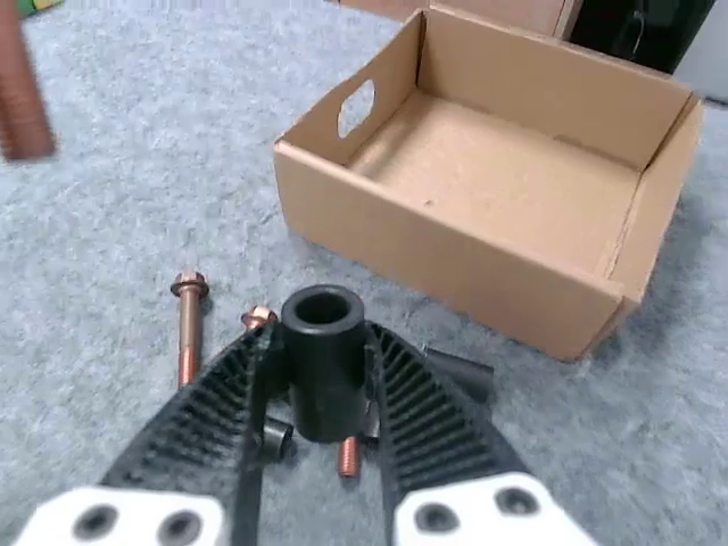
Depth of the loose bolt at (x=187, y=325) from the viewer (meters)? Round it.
0.28 meters
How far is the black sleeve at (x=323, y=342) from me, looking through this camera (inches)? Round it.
5 inches
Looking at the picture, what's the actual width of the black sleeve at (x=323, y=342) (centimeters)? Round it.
2 centimeters
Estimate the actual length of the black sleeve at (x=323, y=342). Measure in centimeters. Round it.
4 centimeters
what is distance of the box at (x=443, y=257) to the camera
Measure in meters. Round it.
0.26 meters
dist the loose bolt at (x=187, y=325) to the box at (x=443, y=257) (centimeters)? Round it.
14 centimeters
